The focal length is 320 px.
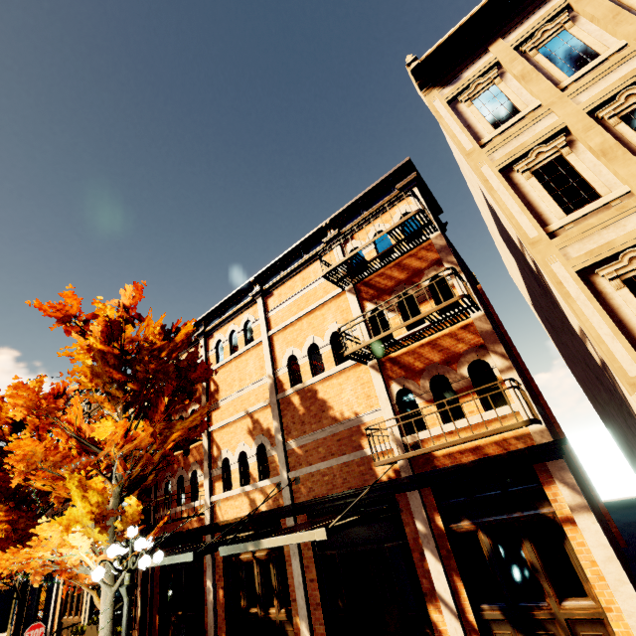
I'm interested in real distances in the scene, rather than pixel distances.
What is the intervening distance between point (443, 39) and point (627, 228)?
701 cm

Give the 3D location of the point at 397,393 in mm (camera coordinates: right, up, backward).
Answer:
(2116, -2009, -8516)

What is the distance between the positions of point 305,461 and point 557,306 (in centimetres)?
817

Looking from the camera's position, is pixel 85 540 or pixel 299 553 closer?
pixel 85 540

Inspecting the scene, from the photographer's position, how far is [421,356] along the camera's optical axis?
8.35m

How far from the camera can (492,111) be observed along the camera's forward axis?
8.02 metres

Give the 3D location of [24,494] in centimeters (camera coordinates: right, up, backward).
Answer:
(-1079, -648, -1169)

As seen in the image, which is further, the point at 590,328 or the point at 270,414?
the point at 270,414

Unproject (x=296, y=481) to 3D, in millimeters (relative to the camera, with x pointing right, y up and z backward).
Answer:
(-651, -4980, -9688)

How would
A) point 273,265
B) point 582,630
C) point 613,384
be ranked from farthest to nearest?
point 273,265 > point 613,384 > point 582,630

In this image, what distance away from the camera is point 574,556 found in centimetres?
575

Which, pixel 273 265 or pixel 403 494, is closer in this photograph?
pixel 403 494

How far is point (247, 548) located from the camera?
6.46 meters

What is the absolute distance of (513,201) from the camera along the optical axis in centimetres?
692

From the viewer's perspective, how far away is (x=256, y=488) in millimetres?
10617

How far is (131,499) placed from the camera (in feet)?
24.8

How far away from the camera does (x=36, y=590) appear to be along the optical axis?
18.9 meters

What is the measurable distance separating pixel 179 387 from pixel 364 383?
236 inches

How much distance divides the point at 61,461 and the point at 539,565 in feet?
36.7

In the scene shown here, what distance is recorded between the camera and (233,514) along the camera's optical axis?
10961 mm

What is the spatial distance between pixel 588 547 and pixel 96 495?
1021 cm

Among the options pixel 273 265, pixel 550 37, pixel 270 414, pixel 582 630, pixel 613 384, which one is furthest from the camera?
pixel 273 265

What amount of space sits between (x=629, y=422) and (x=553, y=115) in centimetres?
739
